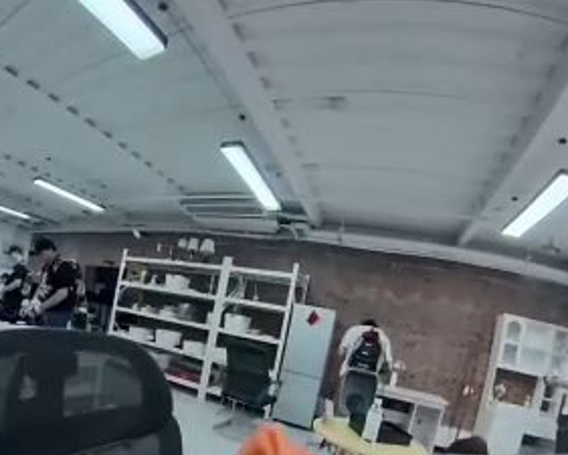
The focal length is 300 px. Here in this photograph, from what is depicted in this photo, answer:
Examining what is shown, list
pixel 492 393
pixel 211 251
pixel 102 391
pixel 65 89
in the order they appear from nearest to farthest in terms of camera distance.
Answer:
pixel 102 391, pixel 65 89, pixel 492 393, pixel 211 251

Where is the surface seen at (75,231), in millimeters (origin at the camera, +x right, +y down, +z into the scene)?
(-4110, -166, 5519)

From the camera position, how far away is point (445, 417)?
326.6cm

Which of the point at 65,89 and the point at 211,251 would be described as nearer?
the point at 65,89

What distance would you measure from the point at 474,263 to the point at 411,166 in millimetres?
1933

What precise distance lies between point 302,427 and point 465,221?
10.752ft

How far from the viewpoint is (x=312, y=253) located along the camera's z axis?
459.7 cm

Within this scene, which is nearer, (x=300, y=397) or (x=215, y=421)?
(x=215, y=421)

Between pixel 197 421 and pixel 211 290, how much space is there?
204.0 centimetres

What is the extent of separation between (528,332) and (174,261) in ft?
16.570

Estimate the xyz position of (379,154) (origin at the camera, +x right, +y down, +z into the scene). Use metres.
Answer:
(0.888, -0.711, 3.020)

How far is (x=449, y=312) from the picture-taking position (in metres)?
3.827

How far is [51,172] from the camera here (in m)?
4.281

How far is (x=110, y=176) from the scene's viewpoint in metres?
4.328

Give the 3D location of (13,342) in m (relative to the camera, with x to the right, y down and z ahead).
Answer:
(-0.304, 0.105, 0.252)

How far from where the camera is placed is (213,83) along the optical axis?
2511mm

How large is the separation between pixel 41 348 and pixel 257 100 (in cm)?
245.4

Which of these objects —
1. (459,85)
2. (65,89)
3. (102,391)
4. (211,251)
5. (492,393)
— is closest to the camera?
(102,391)

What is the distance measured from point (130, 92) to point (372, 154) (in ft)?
7.397

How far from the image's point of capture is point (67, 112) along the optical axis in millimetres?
2883

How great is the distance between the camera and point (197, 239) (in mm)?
4620

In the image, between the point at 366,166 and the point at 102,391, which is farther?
the point at 366,166

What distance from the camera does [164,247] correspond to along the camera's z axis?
190.87 inches
